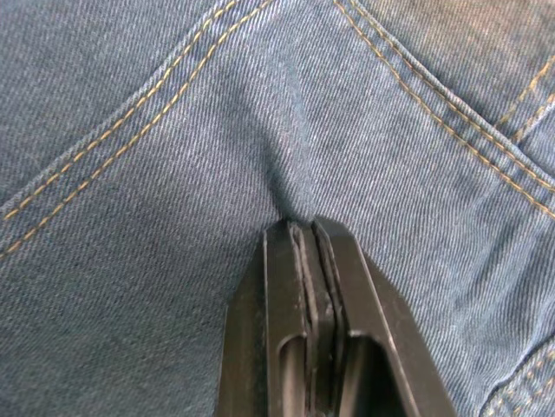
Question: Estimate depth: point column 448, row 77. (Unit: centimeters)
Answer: 9.8 centimeters.

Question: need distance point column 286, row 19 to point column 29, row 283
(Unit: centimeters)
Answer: About 9.6 centimeters apart.

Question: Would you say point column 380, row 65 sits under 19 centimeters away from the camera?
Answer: Yes

